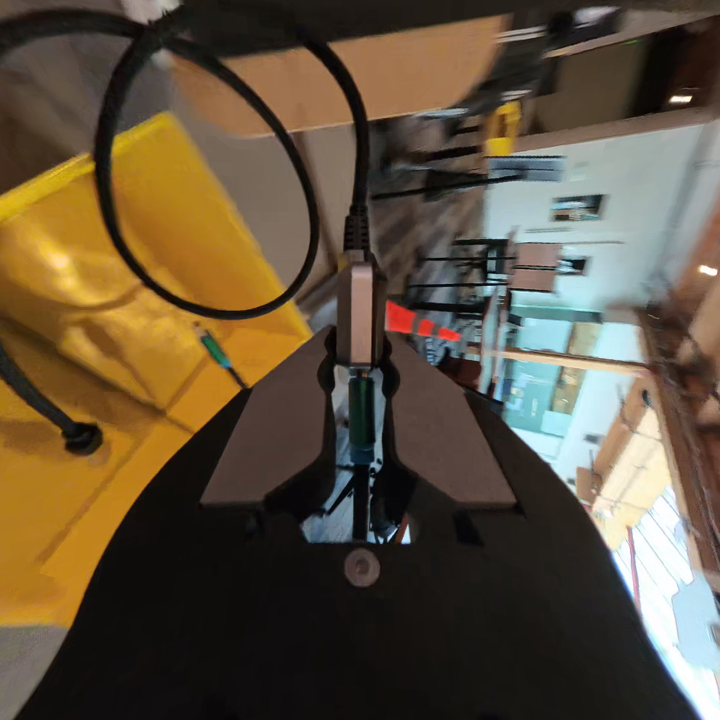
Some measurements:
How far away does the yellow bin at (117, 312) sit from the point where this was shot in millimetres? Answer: 263
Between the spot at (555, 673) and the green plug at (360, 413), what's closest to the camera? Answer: spot at (555, 673)
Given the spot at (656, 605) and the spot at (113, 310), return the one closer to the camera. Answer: spot at (113, 310)
